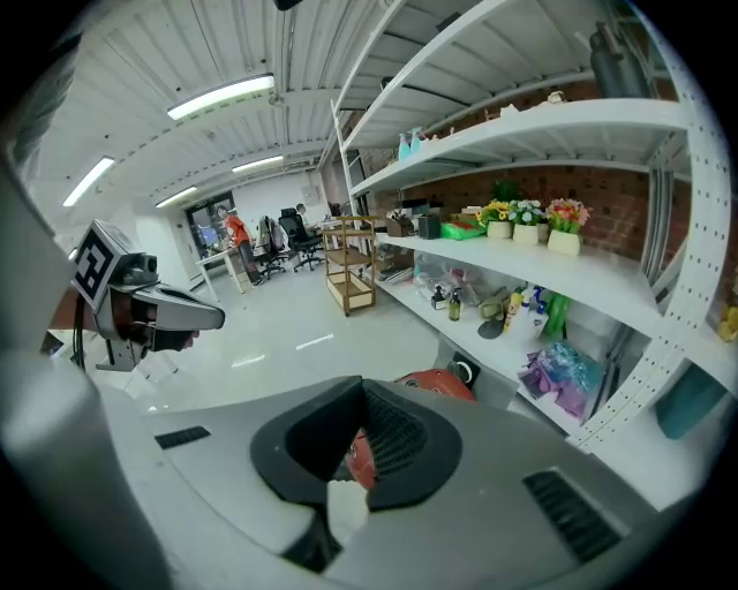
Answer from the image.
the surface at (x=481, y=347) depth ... 0.69 m.
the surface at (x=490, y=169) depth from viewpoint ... 0.85 m.
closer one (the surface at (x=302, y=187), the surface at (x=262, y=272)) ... The surface at (x=262, y=272).
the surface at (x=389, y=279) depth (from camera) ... 1.41 m.
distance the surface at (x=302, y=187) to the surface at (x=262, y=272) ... 3.13 m.
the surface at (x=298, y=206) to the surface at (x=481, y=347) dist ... 4.31 m.
